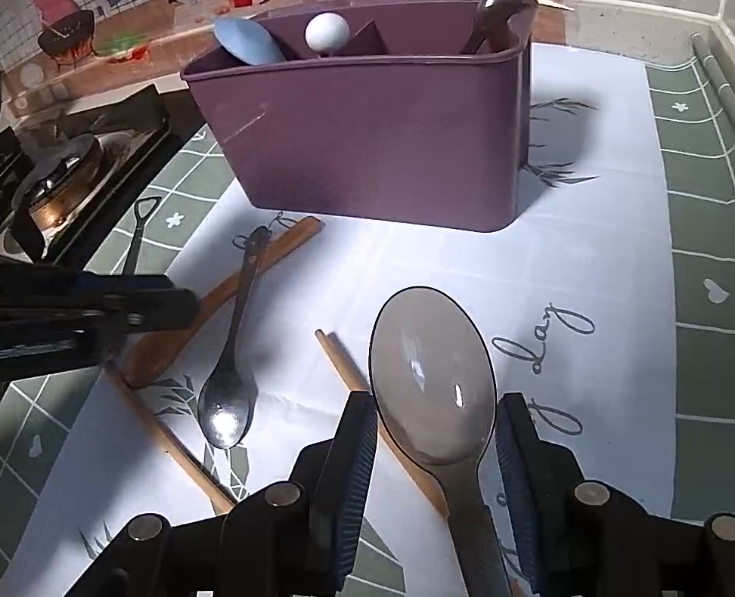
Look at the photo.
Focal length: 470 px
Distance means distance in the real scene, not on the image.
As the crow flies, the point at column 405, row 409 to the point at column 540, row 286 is 11.9 cm.
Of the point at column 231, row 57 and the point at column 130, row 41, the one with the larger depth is the point at column 130, row 41.
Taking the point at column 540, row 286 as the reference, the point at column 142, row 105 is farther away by 18.2 cm.
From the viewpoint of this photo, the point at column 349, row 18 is 24.3 cm away.
